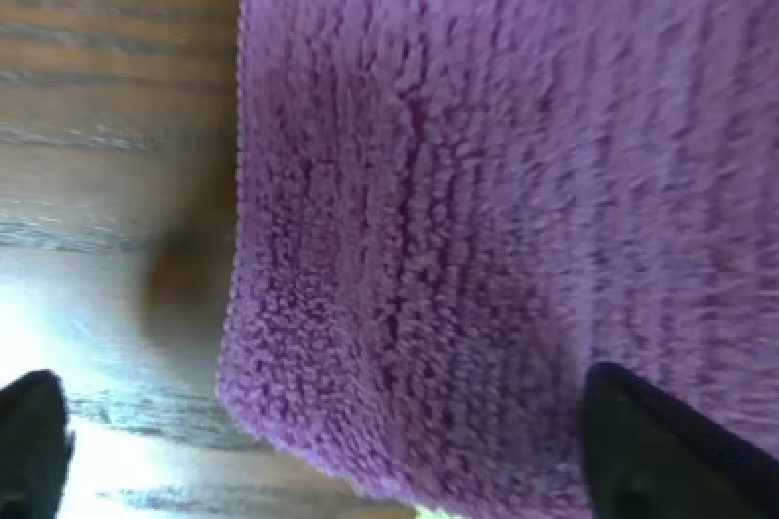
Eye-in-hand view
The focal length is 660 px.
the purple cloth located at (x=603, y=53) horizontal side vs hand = Right.
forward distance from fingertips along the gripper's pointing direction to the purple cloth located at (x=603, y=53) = 24 mm.
